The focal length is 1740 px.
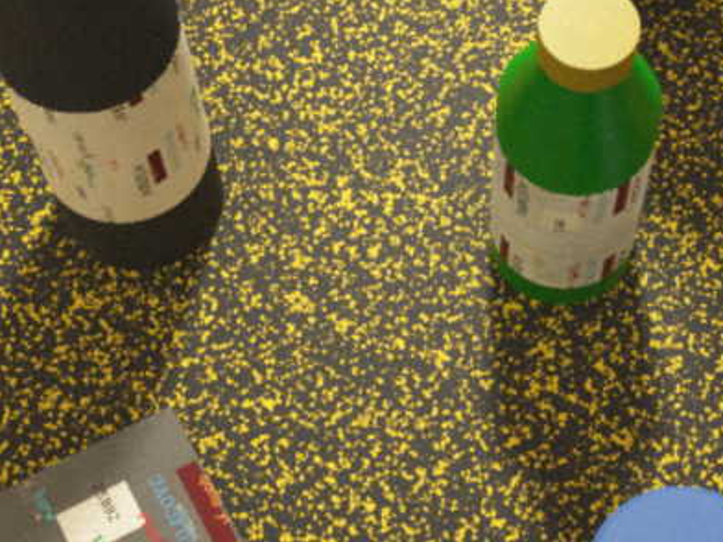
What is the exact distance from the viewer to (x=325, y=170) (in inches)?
26.04

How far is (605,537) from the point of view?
47.5 centimetres

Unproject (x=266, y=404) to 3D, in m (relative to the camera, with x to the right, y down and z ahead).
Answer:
(-0.034, 0.048, 0.622)

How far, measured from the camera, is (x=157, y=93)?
55.2 cm

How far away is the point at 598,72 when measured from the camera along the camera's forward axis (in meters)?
0.510

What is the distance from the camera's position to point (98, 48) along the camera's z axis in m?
0.518

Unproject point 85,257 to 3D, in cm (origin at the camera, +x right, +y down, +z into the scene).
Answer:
(-10.2, -0.5, 65.0)

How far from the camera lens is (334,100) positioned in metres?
0.674

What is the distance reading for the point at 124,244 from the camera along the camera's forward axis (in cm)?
62.7

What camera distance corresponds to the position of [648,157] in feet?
1.830

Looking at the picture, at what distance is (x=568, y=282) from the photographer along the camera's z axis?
24.25 inches

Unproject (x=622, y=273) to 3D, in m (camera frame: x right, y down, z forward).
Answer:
(0.096, 0.001, 0.637)
